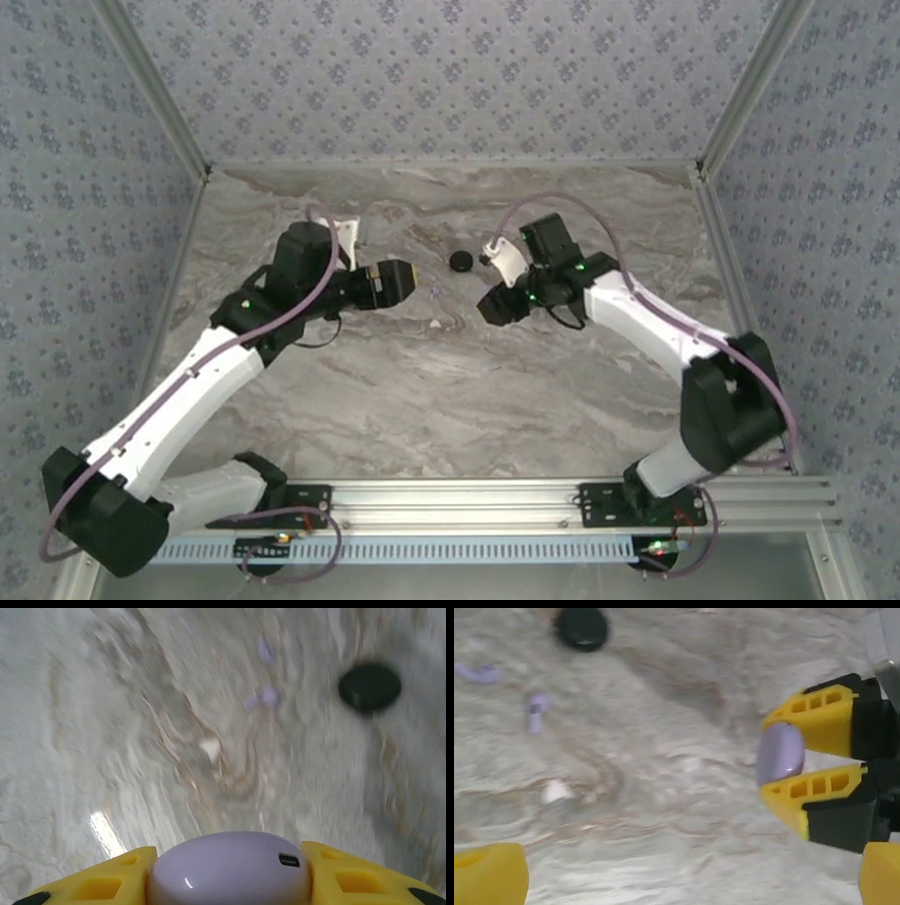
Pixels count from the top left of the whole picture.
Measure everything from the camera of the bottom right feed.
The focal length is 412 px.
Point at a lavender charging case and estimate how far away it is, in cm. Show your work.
Pixel: (778, 753)
Opposite edges: (758, 753), (804, 753)
Apparent size = 804 - 758 = 46 px
Real size ~ 3.0 cm
Distance from the camera = focal length * real size / apparent size = 412 * 3.0 / 46 = 26.9 cm
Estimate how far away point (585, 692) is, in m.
0.363
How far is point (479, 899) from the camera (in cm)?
7.4
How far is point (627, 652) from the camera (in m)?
0.401
